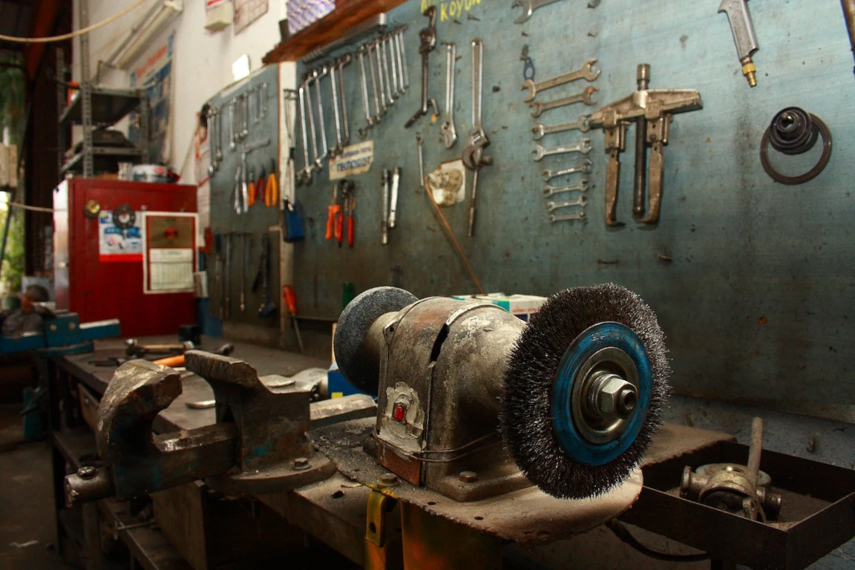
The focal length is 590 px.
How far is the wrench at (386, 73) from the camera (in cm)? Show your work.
Edges: (383, 39), (388, 105)
Real size across the line of sight: about 23.0 cm
Size in the image = sqrt((388 - 383)^2 + (105 - 39)^2) = 66 px
Distance from the camera = focal length * real size / size in the image = 590 * 23.0 / 66 = 205.6 cm
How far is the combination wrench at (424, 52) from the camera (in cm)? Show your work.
Edges: (431, 5), (412, 125)
Real size across the line of sight: about 38.9 cm
Size in the image = sqrt((431 - 412)^2 + (125 - 5)^2) = 121 px
Distance from the camera = focal length * real size / size in the image = 590 * 38.9 / 121 = 189.7 cm
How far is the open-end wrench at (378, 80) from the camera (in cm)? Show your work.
Edges: (374, 40), (381, 112)
Real size across the line of sight: about 25.8 cm
Size in the image = sqrt((381 - 374)^2 + (112 - 40)^2) = 72 px
Distance from the camera = focal length * real size / size in the image = 590 * 25.8 / 72 = 211.4 cm
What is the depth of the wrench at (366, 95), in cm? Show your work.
Edges: (364, 45), (365, 133)
Real size across the line of sight: about 32.6 cm
Size in the image = sqrt((365 - 364)^2 + (133 - 45)^2) = 88 px
Distance from the camera = focal length * real size / size in the image = 590 * 32.6 / 88 = 218.6 cm
